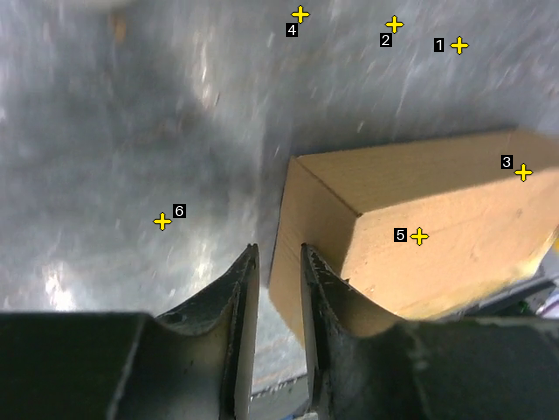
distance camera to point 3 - 0.164 m
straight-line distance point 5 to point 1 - 0.097 m
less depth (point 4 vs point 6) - Point 4
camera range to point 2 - 0.142 m
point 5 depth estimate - 0.146 m
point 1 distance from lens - 0.165 m
